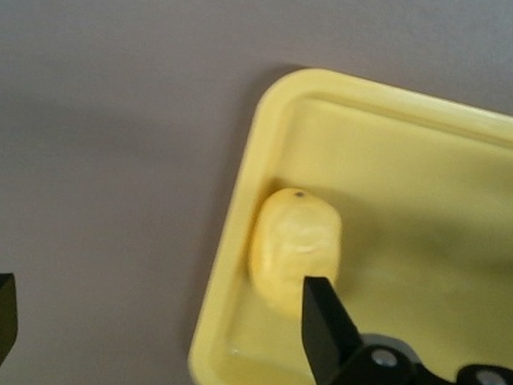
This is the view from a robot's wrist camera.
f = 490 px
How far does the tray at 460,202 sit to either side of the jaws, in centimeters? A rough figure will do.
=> 18 cm to the right.
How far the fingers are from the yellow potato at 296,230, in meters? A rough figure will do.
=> 0.15 m.
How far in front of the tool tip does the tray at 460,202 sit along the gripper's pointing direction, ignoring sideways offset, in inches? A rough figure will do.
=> 5 in.
